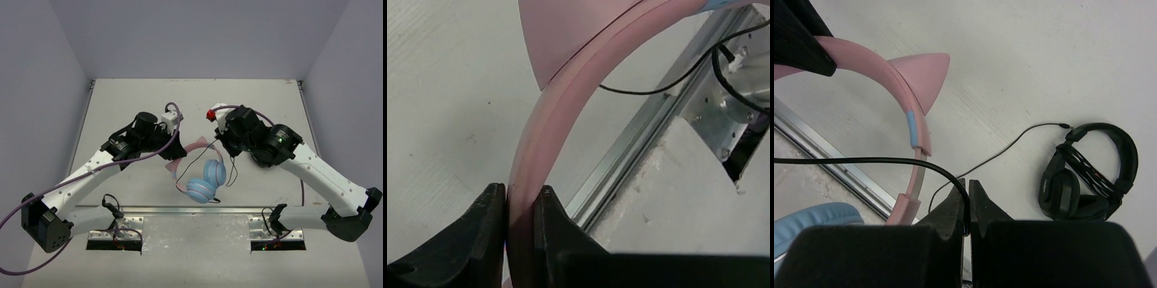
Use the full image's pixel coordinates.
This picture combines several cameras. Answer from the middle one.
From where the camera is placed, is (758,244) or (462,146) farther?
(758,244)

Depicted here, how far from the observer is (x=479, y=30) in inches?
14.18

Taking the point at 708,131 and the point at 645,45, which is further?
the point at 708,131

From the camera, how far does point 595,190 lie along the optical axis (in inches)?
16.36

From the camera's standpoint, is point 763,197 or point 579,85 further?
point 763,197

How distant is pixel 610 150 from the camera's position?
1.405 feet

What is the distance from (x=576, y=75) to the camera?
12.2 centimetres

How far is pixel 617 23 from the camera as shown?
12.3 centimetres

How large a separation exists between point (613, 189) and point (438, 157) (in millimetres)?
184

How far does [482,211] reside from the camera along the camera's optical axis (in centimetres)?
11.3

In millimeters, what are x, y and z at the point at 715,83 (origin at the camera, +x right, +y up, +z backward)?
(163, 73, -502)

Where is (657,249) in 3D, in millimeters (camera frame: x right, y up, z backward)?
(85, -114, -447)

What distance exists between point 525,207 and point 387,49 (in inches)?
10.26

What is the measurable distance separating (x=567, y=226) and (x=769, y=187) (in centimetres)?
51.8

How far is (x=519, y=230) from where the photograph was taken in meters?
0.122

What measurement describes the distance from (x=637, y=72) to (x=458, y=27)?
7.87 inches

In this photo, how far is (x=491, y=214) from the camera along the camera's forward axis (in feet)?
0.362
